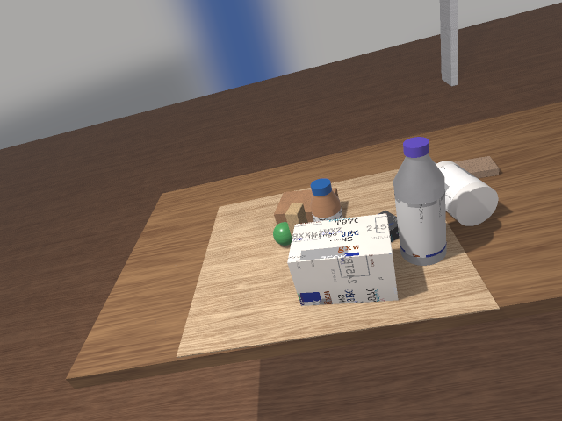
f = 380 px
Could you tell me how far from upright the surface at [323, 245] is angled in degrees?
Approximately 90 deg

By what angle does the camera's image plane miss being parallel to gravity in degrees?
Approximately 32 deg

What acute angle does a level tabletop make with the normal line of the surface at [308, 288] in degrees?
Approximately 0 deg

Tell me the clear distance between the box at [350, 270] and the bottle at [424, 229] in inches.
Approximately 0.5 inches

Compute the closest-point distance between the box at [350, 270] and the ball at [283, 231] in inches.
Approximately 2.1 inches

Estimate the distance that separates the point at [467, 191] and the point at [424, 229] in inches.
Approximately 4.1 inches

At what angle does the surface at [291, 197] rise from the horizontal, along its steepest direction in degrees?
Approximately 0 deg

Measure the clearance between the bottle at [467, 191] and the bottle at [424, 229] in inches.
Approximately 1.3 inches

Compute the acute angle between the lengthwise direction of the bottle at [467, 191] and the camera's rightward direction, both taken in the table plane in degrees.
Approximately 79 deg

